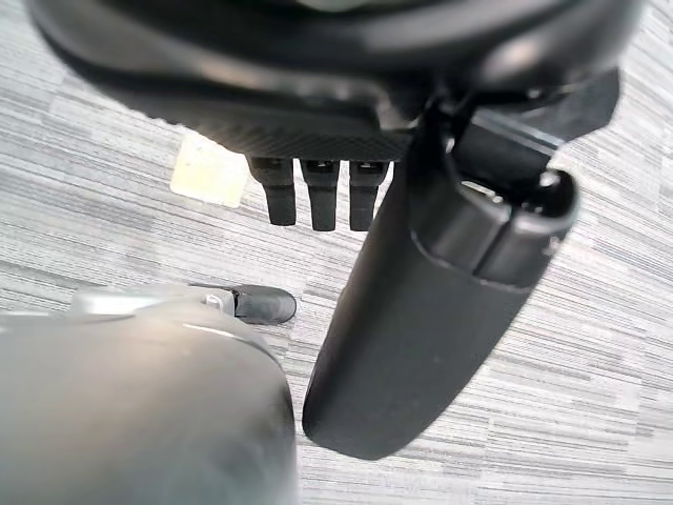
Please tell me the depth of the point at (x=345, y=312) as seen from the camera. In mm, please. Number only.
75
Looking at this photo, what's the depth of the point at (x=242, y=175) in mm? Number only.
575
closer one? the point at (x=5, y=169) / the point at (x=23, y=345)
point at (x=23, y=345)
